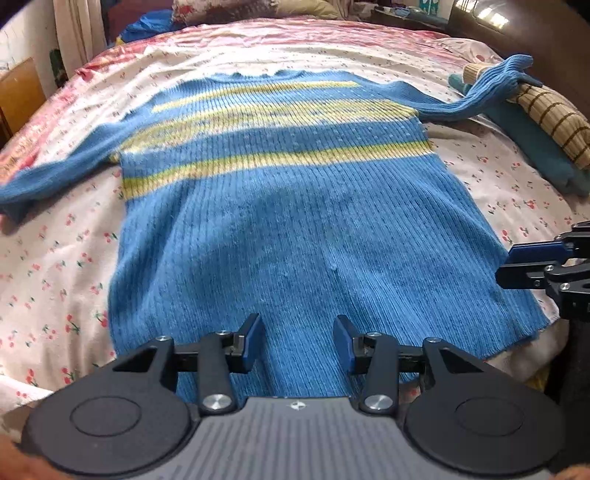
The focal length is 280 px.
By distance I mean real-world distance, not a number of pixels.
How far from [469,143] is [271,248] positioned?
340 mm

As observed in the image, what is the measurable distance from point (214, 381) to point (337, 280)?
0.134 metres

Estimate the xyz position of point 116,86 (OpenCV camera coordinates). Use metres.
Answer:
(-0.396, -0.370, 0.418)

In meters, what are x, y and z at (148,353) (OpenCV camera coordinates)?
(-0.053, 0.035, 0.083)

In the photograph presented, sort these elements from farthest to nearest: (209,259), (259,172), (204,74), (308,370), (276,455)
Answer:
1. (204,74)
2. (259,172)
3. (209,259)
4. (308,370)
5. (276,455)

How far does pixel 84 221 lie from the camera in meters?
0.208

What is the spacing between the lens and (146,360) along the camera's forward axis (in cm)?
8.1

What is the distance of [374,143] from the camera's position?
27.6cm

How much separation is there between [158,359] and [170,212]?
0.161 meters

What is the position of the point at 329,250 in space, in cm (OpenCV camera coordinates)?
(2.4, -0.4, 20.5)

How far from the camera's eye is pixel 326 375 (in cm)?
15.5

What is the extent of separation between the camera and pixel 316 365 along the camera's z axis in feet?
0.519

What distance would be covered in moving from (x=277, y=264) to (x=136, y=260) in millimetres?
105

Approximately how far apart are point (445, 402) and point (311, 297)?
132mm

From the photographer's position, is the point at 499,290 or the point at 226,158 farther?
the point at 226,158

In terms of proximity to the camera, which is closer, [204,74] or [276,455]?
[276,455]

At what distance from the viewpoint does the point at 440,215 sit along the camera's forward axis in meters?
0.219

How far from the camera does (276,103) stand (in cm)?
30.4

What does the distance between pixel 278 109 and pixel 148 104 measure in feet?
0.666

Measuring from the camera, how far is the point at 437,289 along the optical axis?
0.185m

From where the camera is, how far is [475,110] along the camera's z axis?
30.1 cm

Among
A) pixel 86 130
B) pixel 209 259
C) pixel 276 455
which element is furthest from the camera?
pixel 86 130

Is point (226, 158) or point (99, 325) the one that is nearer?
point (99, 325)
